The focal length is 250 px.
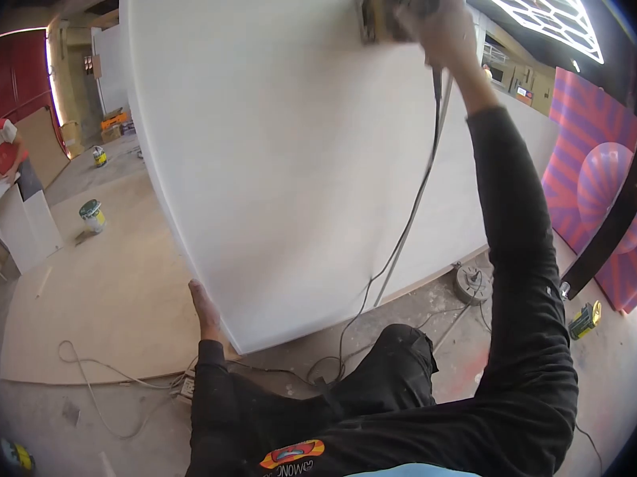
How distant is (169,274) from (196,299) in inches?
25.14

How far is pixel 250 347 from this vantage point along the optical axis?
0.772 meters

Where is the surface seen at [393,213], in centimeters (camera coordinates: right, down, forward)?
(19.5, -6.6, 61.6)

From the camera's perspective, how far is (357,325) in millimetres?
953

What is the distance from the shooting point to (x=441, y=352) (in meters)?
0.850

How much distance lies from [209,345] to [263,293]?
210 millimetres

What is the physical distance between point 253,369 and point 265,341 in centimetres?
13.7

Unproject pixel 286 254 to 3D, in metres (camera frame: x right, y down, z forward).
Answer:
(-0.076, 0.038, 0.581)

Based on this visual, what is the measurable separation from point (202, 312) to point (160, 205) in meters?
0.252

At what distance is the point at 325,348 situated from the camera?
0.880m

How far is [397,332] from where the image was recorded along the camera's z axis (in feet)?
2.204

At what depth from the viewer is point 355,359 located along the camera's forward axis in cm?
84.7

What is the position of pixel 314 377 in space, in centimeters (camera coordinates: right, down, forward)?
(-1.1, 49.8, 78.3)

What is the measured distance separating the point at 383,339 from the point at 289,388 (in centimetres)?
39.0

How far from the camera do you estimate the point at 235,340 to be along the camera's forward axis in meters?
0.704

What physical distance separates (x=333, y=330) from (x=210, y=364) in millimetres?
609

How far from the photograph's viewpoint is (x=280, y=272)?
1.999 ft

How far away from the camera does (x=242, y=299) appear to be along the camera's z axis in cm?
59.4
